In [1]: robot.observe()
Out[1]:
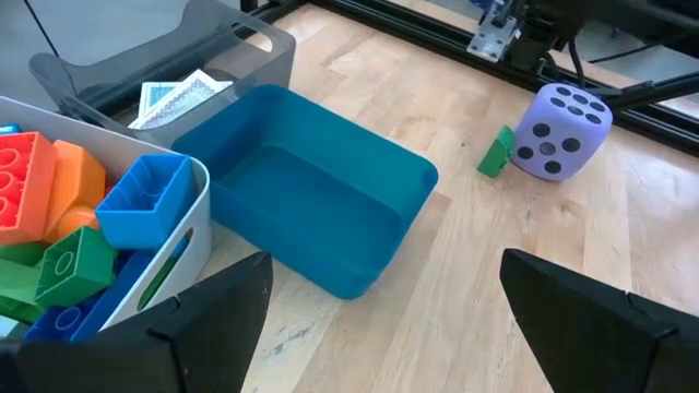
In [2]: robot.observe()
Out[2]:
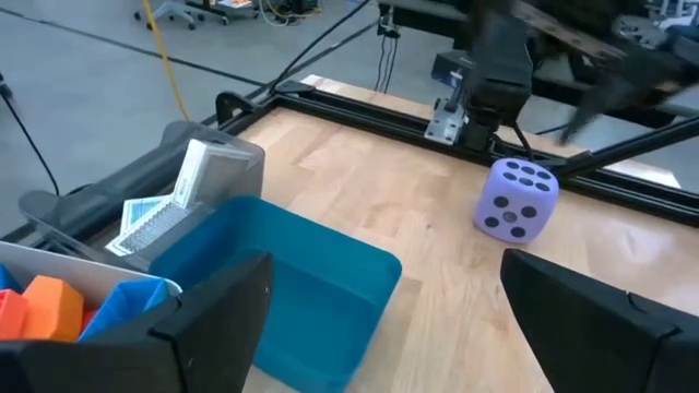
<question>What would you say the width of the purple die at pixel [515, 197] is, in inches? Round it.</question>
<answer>3 in</answer>
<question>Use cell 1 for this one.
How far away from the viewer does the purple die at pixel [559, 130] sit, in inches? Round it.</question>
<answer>15 in</answer>
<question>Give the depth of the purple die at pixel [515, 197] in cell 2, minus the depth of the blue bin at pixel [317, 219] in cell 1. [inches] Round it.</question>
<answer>3 in</answer>
